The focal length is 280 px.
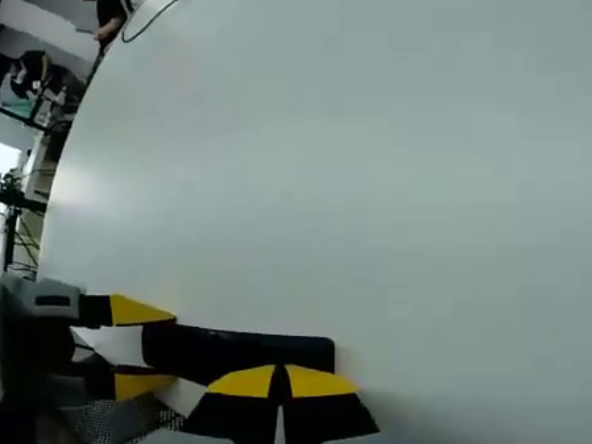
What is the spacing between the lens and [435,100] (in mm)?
130

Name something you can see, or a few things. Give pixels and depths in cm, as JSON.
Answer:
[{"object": "dark bar", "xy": [237, 351], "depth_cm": 14.4}]

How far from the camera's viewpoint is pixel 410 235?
0.123 metres

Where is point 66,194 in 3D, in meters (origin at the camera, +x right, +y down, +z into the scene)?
(-0.462, -0.067, 0.421)

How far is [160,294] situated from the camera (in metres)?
0.197

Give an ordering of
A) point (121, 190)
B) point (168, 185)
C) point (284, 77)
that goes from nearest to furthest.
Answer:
point (284, 77)
point (168, 185)
point (121, 190)

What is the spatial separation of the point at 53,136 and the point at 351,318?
2.556 meters

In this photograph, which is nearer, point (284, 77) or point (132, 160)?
point (284, 77)

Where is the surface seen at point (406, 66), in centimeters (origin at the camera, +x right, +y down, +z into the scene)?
(6.8, -9.6, 14.2)

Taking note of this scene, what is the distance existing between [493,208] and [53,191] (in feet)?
2.747

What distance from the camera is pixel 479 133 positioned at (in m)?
0.115

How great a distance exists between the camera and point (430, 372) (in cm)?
10.3

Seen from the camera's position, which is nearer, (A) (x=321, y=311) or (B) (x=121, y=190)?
(A) (x=321, y=311)

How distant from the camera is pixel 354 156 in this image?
146mm

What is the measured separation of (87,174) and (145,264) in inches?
11.08

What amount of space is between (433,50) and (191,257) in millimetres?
216

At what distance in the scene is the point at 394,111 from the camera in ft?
0.460

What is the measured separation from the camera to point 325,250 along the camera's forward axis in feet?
0.465
